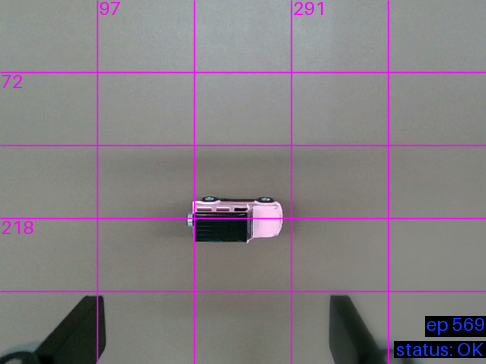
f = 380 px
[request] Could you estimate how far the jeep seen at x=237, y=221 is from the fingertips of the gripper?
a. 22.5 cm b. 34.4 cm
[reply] b
